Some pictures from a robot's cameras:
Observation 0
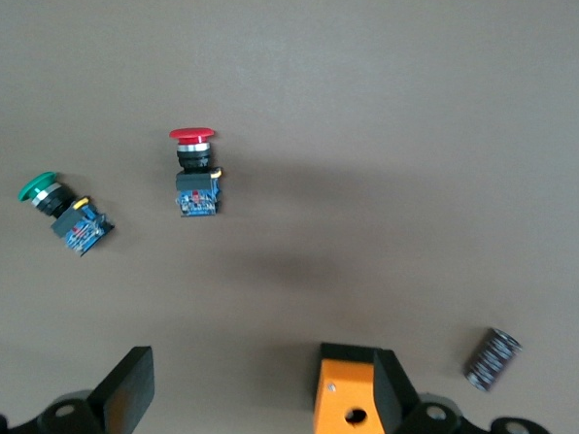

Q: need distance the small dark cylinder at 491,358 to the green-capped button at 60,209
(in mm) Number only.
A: 455
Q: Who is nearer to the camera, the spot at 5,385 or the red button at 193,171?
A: red button at 193,171
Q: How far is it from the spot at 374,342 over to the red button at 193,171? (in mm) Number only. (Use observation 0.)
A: 264
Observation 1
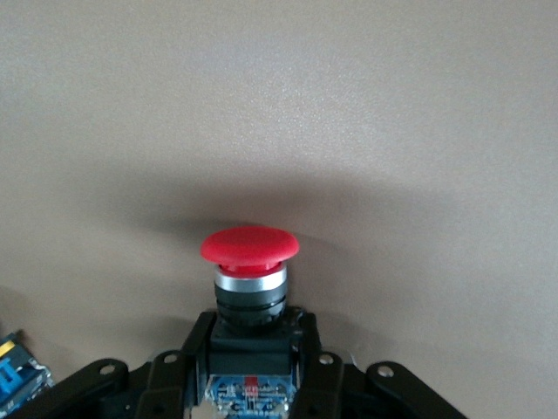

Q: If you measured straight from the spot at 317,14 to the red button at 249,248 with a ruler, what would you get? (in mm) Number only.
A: 101
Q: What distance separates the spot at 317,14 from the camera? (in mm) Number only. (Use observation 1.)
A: 140
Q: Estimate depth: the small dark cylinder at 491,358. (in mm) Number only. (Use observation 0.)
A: 389
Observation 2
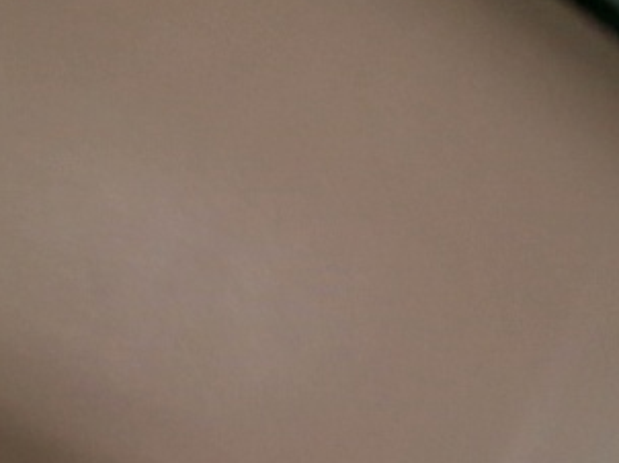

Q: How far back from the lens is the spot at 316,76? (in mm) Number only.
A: 488
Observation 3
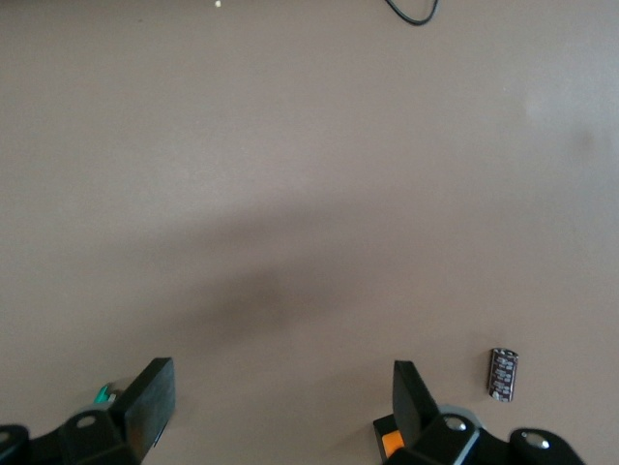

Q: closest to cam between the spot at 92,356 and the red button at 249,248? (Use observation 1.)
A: red button at 249,248
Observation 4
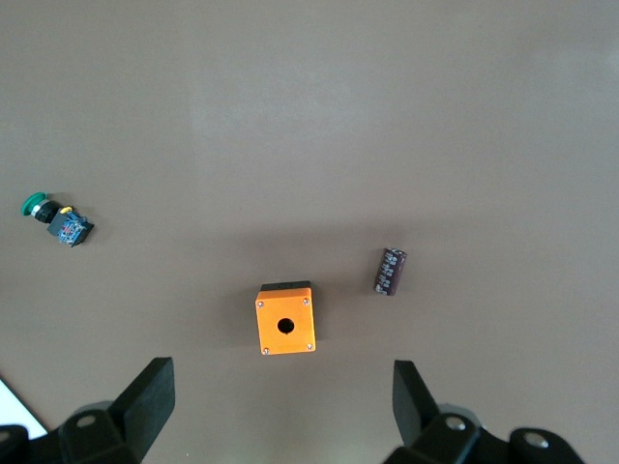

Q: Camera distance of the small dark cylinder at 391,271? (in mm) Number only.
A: 510
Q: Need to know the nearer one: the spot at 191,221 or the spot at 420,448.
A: spot at 420,448
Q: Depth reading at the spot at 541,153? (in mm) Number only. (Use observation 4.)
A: 507
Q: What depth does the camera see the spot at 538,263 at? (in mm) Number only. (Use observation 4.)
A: 538
